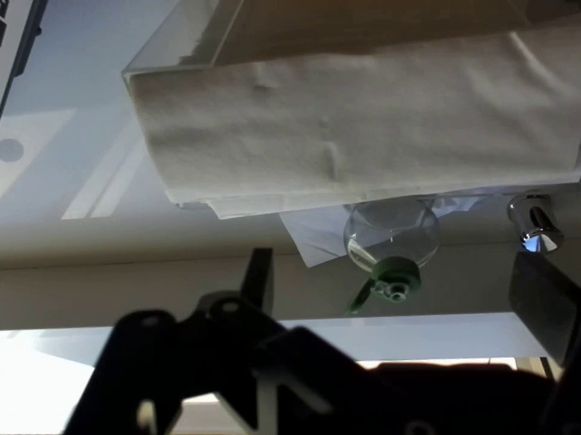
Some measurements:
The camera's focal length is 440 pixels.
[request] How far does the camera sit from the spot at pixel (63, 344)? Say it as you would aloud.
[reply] five hundred ninety-eight millimetres
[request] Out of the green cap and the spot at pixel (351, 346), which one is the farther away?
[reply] the spot at pixel (351, 346)
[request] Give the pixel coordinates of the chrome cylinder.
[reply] (535, 223)
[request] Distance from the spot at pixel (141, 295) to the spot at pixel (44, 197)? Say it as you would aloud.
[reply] one hundred sixty-six millimetres
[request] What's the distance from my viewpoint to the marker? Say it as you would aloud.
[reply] not found
